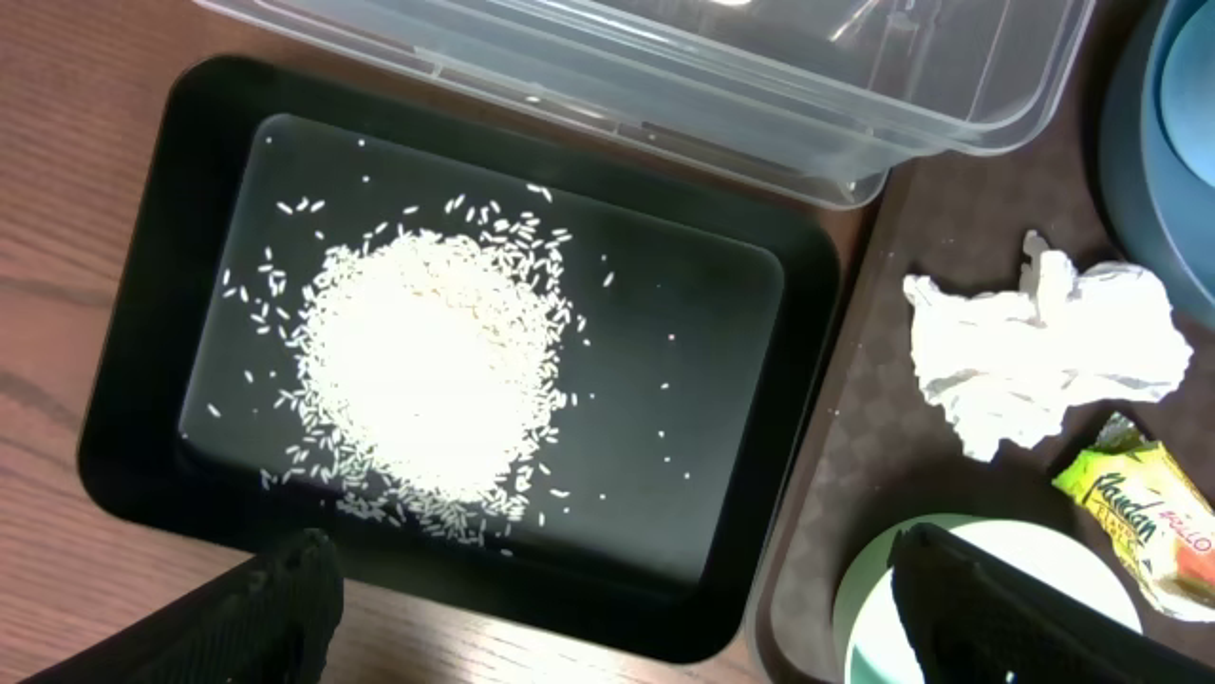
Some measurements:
**Question:** Can you tell whether the black tray at (648, 601) is broader than 9 centimeters? Format: JSON
**Answer:** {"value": true}

**Question:** Tell me how far into the scene the black tray at (648, 601) sits, measured from the camera. (Unit: cm) Format: JSON
**Answer:** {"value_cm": 27.9}

**Question:** Figure out the length of the black tray at (648, 601). (Unit: cm) Format: JSON
**Answer:** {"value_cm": 27.8}

